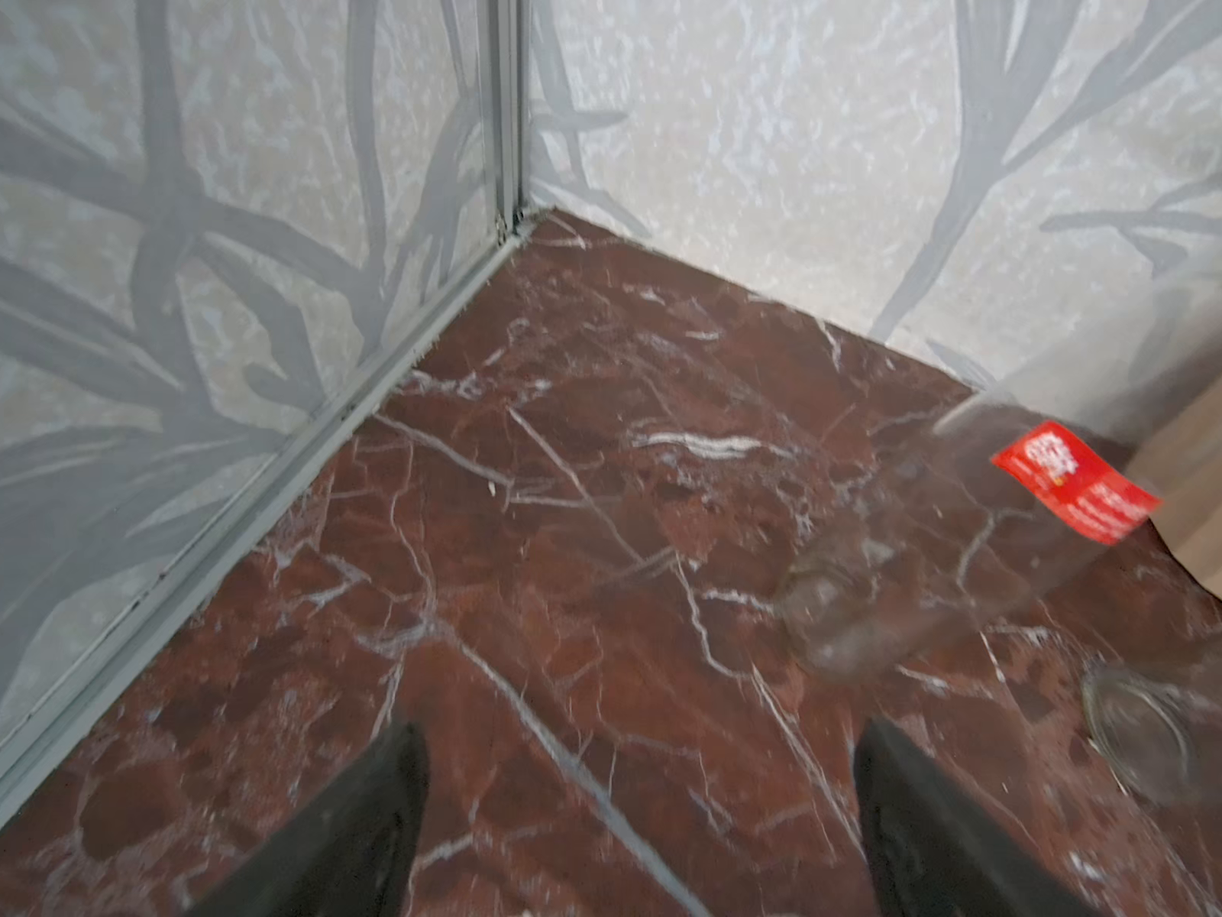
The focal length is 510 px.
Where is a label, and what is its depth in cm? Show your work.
Location: (1049, 460)
Edges: (1018, 439), (1134, 528)
Size in the image = sqrt((1134 - 1018)**2 + (528 - 439)**2) = 146 px
Physical size ~ 4.7 cm
Depth = focal length * physical size / size in the image = 510 * 4.7 / 146 = 16.4 cm
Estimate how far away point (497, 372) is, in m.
0.38
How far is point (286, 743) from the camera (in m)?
0.24
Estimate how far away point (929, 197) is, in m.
0.41
